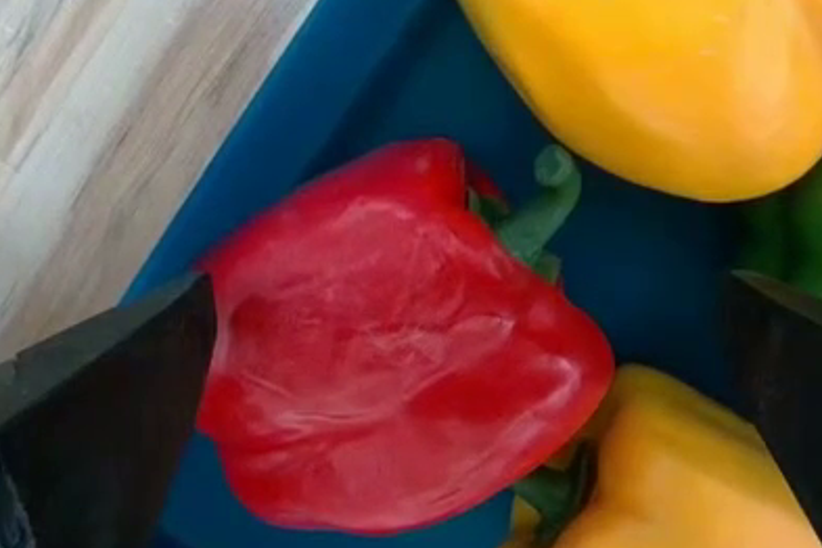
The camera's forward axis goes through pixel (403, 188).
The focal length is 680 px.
[request] Where does the red pepper lie, in millimetres, relative to the point between the gripper's closed fingertips? Use camera axes x right, y down, z forward.
[reply] (-9, 12, 10)
